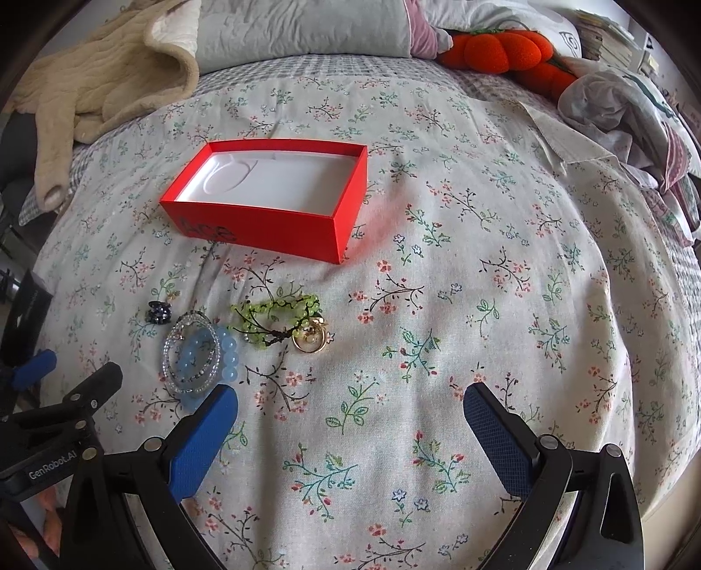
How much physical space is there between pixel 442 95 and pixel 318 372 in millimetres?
467

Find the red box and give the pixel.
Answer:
(271,221)

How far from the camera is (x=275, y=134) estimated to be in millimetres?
313

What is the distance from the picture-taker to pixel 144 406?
0.550 feet

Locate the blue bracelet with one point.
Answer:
(206, 354)

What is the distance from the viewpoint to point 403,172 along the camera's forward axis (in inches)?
10.28

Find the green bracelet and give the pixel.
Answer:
(276,317)

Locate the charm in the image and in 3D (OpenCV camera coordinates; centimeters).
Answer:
(158, 313), at (-17.1, 0.4, 19.5)

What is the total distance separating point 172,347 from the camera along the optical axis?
195 mm

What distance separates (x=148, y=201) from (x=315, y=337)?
0.305 m

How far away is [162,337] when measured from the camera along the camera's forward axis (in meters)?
0.199

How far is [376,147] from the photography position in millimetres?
286

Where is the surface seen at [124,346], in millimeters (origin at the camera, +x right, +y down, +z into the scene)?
(-221, 37, 192)

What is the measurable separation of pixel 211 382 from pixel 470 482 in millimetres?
198

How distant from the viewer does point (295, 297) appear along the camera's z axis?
0.676ft

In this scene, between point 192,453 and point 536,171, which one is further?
point 536,171

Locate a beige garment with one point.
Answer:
(101,84)

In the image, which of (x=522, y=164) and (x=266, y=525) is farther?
(x=522, y=164)

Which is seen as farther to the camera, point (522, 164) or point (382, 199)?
point (522, 164)

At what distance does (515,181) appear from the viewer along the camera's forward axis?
0.867ft

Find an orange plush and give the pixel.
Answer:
[494,51]

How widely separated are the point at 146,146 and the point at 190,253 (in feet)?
1.234

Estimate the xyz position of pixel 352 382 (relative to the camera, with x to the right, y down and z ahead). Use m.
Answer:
(0.000, 0.050, 0.178)
